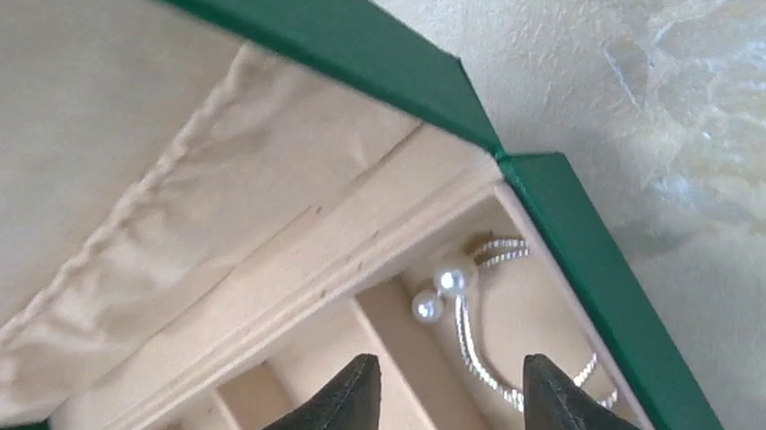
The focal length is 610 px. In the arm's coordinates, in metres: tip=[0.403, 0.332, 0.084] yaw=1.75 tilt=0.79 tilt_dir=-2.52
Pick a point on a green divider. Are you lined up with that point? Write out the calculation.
Green divider: at (546, 182)
Where the gripper would land if lowered straight down: (527, 314)
Gap right in the picture: about 0.014 m
Gap up in the picture: about 0.044 m
Picture right, in the arm's axes = (cos(yaw), sin(yaw)) = (cos(1.75), sin(1.75)) = (-0.178, 0.984)
Picture up, in the arm's axes = (-sin(yaw), cos(yaw)) = (-0.984, -0.178)
Move = gap right * picture right + gap up * picture up = 0.014 * (-0.178, 0.984) + 0.044 * (-0.984, -0.178) = (-0.046, 0.006) m
New position = tip + move = (0.403, 0.332) + (-0.046, 0.006) = (0.357, 0.338) m
Length of the move = sqrt((-0.046)^2 + 0.006^2) = 0.046 m
Lined up (within 0.02 m)? 0.046 >= 0.02, so no
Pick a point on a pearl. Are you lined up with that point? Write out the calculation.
Pearl: at (456, 273)
Where the gripper would land if lowered straight down: (527, 314)
Gap right in the picture: about -0.023 m
Gap up in the picture: about 0.013 m
Picture right, in the arm's axes = (cos(yaw), sin(yaw)) = (cos(1.75), sin(1.75)) = (-0.178, 0.984)
Picture up, in the arm's axes = (-sin(yaw), cos(yaw)) = (-0.984, -0.178)
Move = gap right * picture right + gap up * picture up = -0.023 * (-0.178, 0.984) + 0.013 * (-0.984, -0.178) = (-0.009, -0.025) m
New position = tip + move = (0.403, 0.332) + (-0.009, -0.025) = (0.394, 0.307) m
Length of the move = sqrt((-0.009)^2 + (-0.025)^2) = 0.027 m
Lined up (within 0.02 m)? 0.027 >= 0.02, so no
